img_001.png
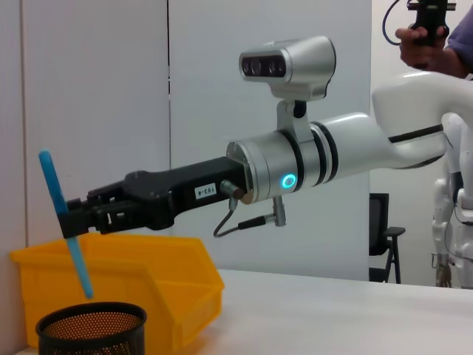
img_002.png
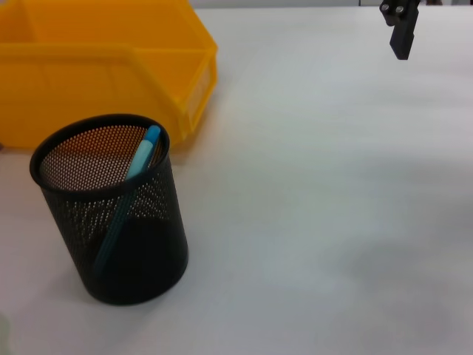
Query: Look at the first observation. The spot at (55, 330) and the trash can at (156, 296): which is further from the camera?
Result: The trash can at (156, 296)
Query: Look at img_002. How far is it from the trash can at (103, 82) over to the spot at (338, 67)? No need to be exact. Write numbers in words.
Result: Thirty centimetres
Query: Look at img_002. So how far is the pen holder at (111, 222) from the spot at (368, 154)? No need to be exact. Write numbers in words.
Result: Twenty-five centimetres
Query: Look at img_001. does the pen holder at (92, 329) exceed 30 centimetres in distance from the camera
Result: Yes
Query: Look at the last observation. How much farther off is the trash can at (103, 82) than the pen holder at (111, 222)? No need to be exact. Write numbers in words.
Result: Twelve centimetres
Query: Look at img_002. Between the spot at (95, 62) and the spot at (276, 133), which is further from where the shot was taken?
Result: The spot at (276, 133)
